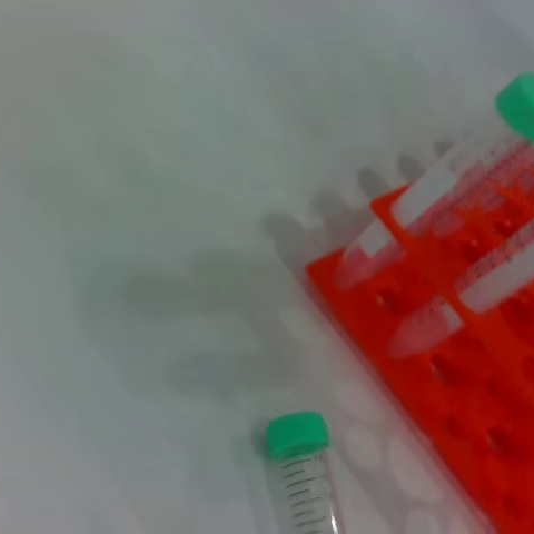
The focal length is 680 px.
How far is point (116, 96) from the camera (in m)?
0.29
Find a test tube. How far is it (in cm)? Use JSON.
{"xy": [298, 436], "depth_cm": 22.0}
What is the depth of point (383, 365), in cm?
26.7
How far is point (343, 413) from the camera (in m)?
0.26
